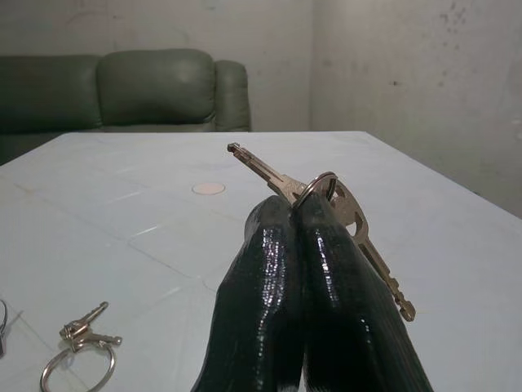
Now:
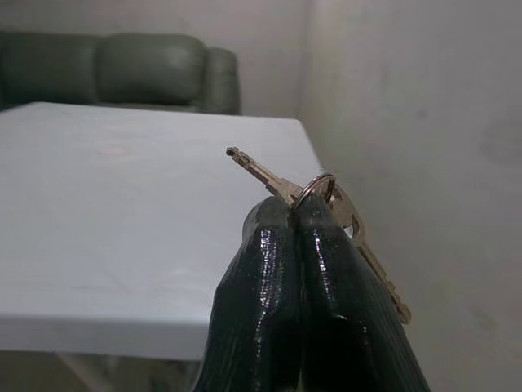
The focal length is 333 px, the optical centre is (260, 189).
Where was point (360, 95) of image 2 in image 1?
[432, 99]
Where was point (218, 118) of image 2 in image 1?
[272, 135]
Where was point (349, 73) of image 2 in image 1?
[410, 76]
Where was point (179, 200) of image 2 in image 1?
hidden
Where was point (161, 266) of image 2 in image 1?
[443, 363]
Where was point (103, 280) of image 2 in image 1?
out of view
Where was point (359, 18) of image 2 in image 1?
[420, 17]
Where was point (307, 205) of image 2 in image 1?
on the gripper
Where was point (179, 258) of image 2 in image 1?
[449, 344]
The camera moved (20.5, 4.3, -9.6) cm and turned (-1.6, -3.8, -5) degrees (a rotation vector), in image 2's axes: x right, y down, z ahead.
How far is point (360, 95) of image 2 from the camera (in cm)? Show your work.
Match in image 1: (432, 99)
Lens distortion: small
Corrected for the turn = (432, 99) rotated by (1.6, 3.8, 5) degrees = (471, 102)
Shift in x = 471 - 360 = 111 px
Pixels from centre = 471 - 260 = 211 px
Depth = (focal length * move right - pixels from centre * move ahead) / shift = (333 * 20.5 - 211 * (-9.6)) / 111 = (6826.5 - (-2025.6)) / 111 = 8852.1 / 111 = 79.7 cm
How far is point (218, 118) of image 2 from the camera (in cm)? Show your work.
Match in image 1: (272, 135)
Lens distortion: small
Corrected for the turn = (272, 135) rotated by (1.6, 3.8, 5) degrees = (299, 127)
Shift in x = 299 - 218 = 81 px
Pixels from centre = 299 - 260 = 39 px
Depth = (focal length * move right - pixels from centre * move ahead) / shift = (333 * 20.5 - 39 * (-9.6)) / 81 = (6826.5 - (-374.4)) / 81 = 7200.9 / 81 = 88.9 cm
